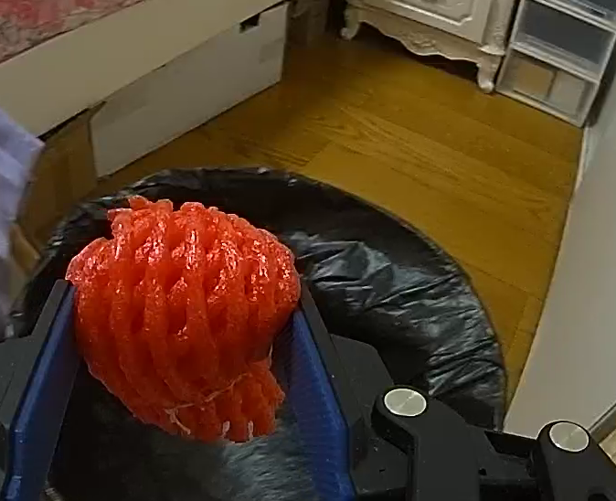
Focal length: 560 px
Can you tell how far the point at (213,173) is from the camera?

About 37.2 cm

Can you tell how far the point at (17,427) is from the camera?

About 6.9 cm

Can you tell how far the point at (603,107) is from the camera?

About 151.9 cm

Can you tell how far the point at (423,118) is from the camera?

About 151.0 cm

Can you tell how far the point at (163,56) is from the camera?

About 105.4 cm

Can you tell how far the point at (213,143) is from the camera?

About 130.1 cm

